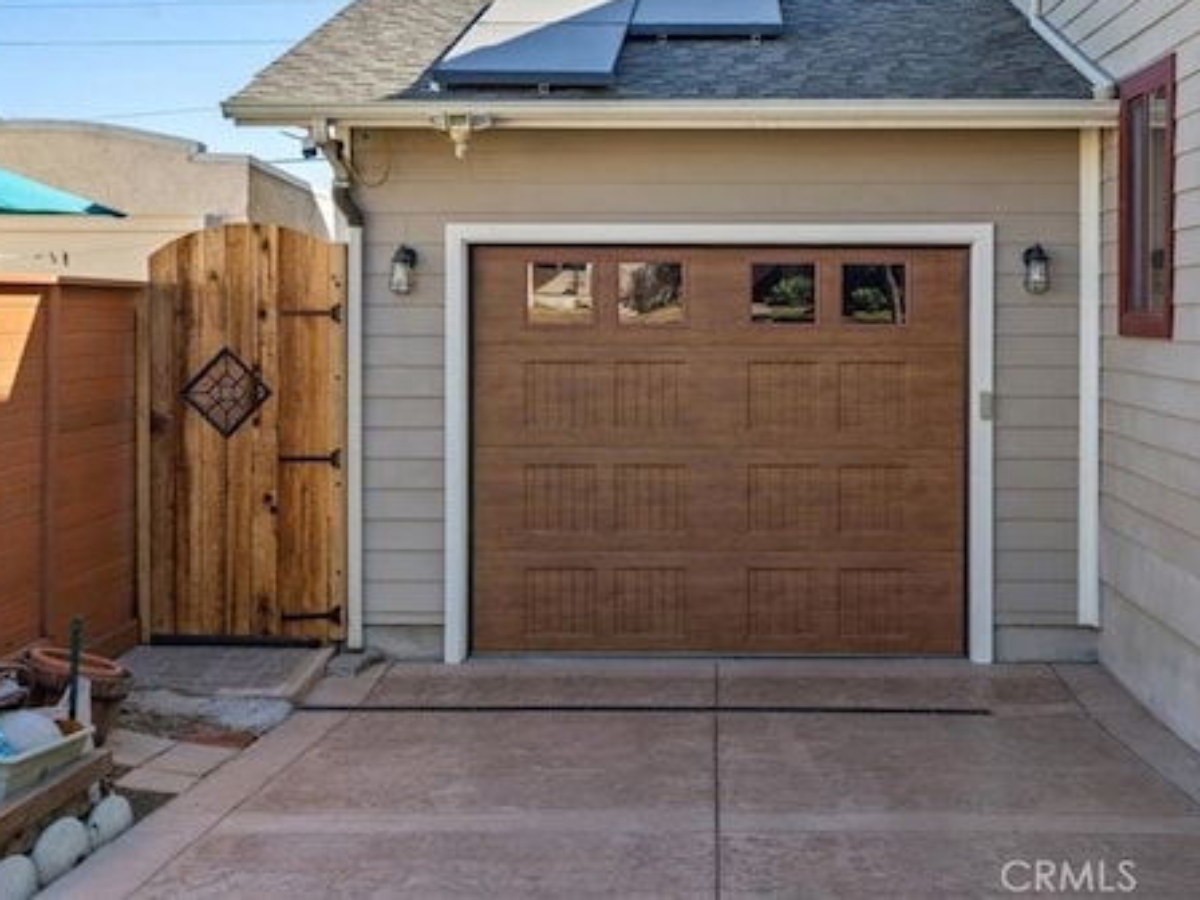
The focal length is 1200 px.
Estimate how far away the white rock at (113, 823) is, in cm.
381.7
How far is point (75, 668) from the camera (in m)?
4.078
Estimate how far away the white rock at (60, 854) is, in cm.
355.7
